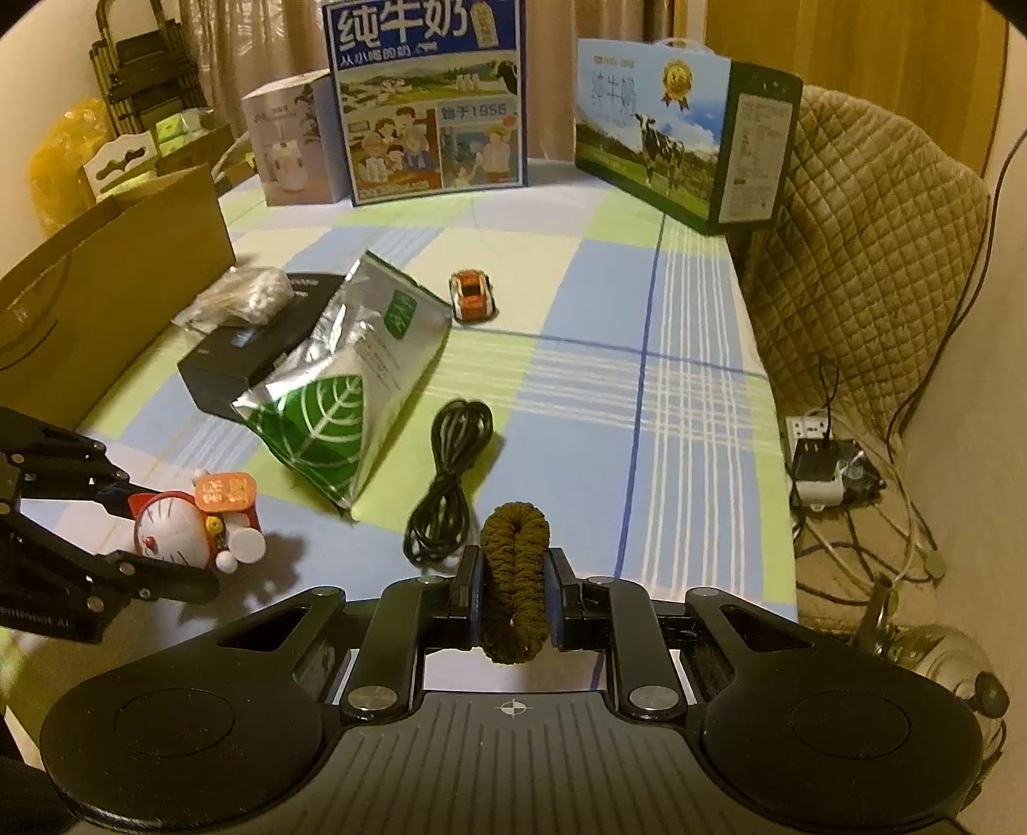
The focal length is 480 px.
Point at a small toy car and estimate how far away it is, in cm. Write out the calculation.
Position in the image: (468, 285)
Opposite edges: (451, 299), (492, 292)
Size in pixels = √((492 − 451)² + (299 − 292)²) = 42 px
Real size ≈ 3.1 cm
Depth = focal length × real size ÷ size in pixels = 480 × 3.1 ÷ 42 = 35.4 cm
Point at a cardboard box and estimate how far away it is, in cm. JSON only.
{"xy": [233, 358], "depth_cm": 26.7}
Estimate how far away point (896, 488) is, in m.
0.602
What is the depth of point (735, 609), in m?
0.082
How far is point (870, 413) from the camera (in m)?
0.679
